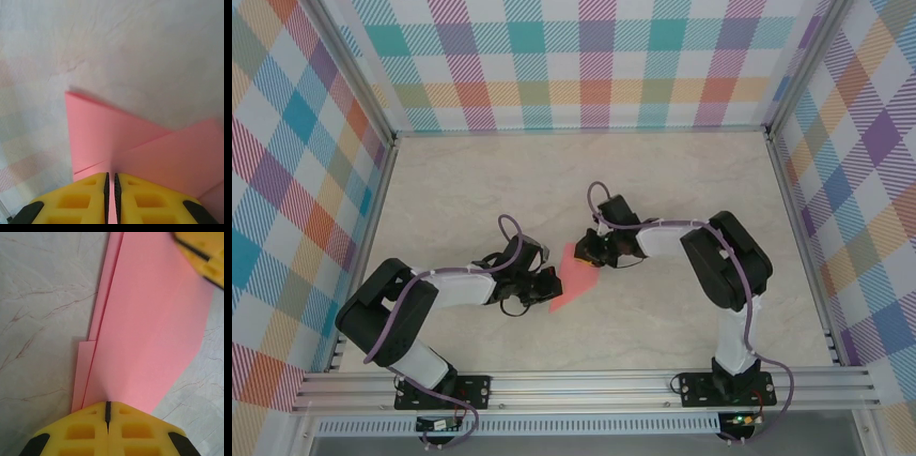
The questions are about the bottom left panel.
(1) How far from the tips of my gripper is the paper plane at x=147, y=322? Answer in m.
Solution: 0.050
